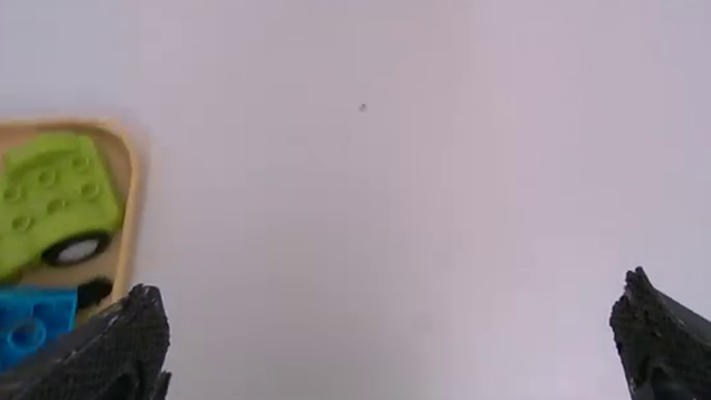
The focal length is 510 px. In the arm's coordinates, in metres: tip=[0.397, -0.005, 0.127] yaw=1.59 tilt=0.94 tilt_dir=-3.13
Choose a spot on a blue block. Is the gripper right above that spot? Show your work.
Blue block: at (24, 330)
Spot straight below the gripper: (379, 362)
Offset right in the picture: about -0.152 m
Offset up in the picture: about 0.011 m
Picture right, in the arm's axes = (cos(yaw), sin(yaw)) = (cos(1.59), sin(1.59)) = (-0.019, 1.000)
Picture up, in the arm's axes = (-sin(yaw), cos(yaw)) = (-1.000, -0.019)
Move = offset right * picture right + offset up * picture up = -0.152 * (-0.019, 1.000) + 0.011 * (-1.000, -0.019) = (-0.008, -0.152) m
Target = tip + move = (0.397, -0.005) + (-0.008, -0.152) = (0.389, -0.157) m
Length of the move = sqrt((-0.008)^2 + (-0.152)^2) = 0.152 m
Lined up (within 0.02 m)? 0.152 >= 0.02, so no
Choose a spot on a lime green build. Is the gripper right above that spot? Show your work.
Lime green build: at (65, 190)
Spot straight below the gripper: (379, 362)
Offset right in the picture: about -0.150 m
Offset up in the picture: about 0.073 m
Picture right, in the arm's axes = (cos(yaw), sin(yaw)) = (cos(1.59), sin(1.59)) = (-0.019, 1.000)
Picture up, in the arm's axes = (-sin(yaw), cos(yaw)) = (-1.000, -0.019)
Move = offset right * picture right + offset up * picture up = -0.150 * (-0.019, 1.000) + 0.073 * (-1.000, -0.019) = (-0.070, -0.151) m
Target = tip + move = (0.397, -0.005) + (-0.070, -0.151) = (0.327, -0.156) m
Length of the move = sqrt((-0.070)^2 + (-0.151)^2) = 0.166 m
Lined up (within 0.02 m)? 0.166 >= 0.02, so no
